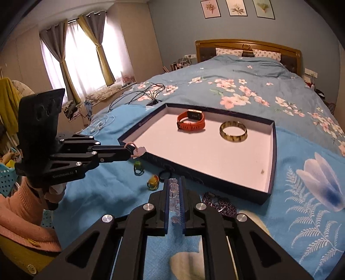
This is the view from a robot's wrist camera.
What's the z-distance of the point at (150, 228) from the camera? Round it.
roughly 7cm
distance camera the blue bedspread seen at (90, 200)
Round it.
roughly 20cm
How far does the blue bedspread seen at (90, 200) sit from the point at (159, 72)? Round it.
roughly 301cm
